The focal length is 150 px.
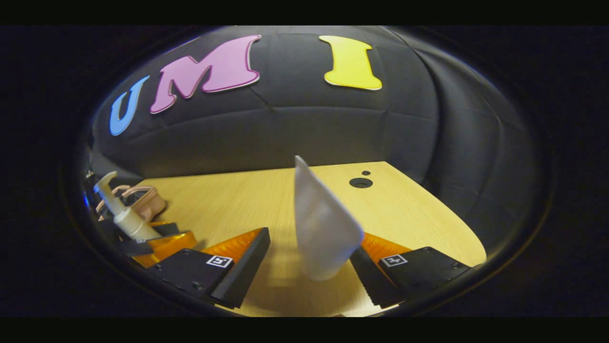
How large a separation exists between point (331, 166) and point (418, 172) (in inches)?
18.06

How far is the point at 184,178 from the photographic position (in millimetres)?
419

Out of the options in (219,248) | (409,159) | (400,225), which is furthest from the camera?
(409,159)

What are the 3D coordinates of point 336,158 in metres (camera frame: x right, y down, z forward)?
(0.096, -0.086, 0.431)

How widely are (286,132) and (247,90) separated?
17.6 cm

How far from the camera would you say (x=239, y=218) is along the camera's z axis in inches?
9.12

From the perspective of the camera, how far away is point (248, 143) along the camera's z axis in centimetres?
37.0

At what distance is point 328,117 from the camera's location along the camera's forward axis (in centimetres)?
33.9

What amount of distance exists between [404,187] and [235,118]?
0.484 metres

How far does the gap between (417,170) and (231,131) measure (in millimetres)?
738

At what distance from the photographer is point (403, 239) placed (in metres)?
0.162

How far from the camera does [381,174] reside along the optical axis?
0.368 metres

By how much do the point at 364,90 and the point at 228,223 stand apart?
0.481 metres

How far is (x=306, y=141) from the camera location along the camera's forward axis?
1.259 ft

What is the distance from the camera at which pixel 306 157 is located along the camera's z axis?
0.420 meters

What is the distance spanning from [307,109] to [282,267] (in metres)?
0.373

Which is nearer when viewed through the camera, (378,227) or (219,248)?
(219,248)

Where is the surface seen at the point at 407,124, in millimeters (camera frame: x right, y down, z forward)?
(355, -230, 347)

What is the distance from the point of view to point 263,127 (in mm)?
342

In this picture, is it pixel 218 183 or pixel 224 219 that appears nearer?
pixel 224 219

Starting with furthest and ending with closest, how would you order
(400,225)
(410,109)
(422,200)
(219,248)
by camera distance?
1. (410,109)
2. (422,200)
3. (400,225)
4. (219,248)

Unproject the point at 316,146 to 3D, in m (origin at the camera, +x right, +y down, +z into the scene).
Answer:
(0.032, -0.116, 0.395)

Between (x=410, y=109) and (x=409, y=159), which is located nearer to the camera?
(x=410, y=109)
